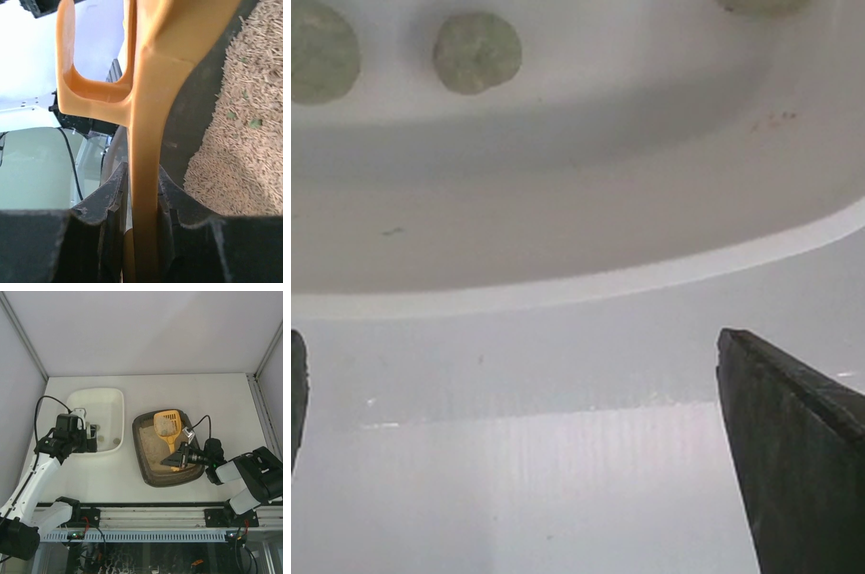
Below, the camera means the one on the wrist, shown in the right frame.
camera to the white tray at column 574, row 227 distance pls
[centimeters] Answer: I'd estimate 25.4 cm.
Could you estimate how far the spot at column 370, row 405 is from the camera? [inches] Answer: Its depth is about 11.6 in.
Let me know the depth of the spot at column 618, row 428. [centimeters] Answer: 30.9 cm.
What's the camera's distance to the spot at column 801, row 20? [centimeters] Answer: About 27.3 cm from the camera.
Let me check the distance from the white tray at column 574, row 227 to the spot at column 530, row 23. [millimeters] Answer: Close to 78 mm.
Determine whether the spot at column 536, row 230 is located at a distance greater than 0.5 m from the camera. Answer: no
